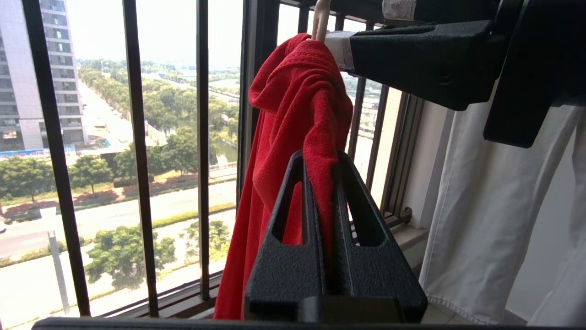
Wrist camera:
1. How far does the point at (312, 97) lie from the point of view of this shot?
roughly 0.173 meters
